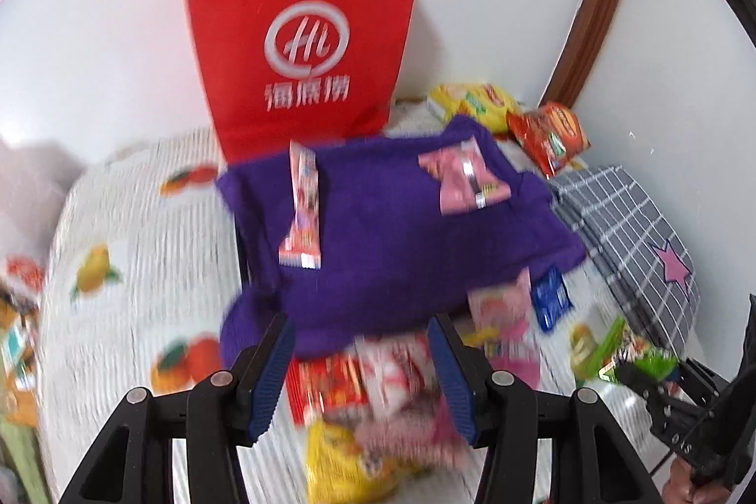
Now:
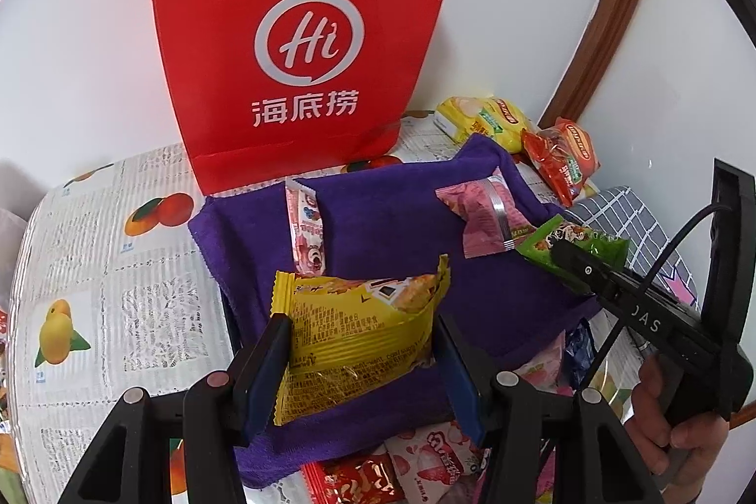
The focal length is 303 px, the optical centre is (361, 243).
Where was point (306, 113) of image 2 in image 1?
[308, 99]
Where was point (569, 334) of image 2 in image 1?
[535, 277]
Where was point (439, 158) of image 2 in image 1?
[426, 135]
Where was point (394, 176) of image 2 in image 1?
[382, 147]
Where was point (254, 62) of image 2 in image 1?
[264, 60]
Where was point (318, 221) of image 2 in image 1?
[314, 175]
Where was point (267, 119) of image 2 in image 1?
[277, 103]
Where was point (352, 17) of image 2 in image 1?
[339, 22]
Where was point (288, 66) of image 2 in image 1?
[291, 62]
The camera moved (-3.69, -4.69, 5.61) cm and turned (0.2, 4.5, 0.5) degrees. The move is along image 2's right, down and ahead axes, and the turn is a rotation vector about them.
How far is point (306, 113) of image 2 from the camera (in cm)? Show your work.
In image 1: (308, 99)
Lens distortion: too large to triangulate
Depth ≈ 24.8 cm
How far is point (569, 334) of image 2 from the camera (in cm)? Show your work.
In image 1: (535, 277)
Lens distortion: too large to triangulate
Depth ≈ 21.9 cm
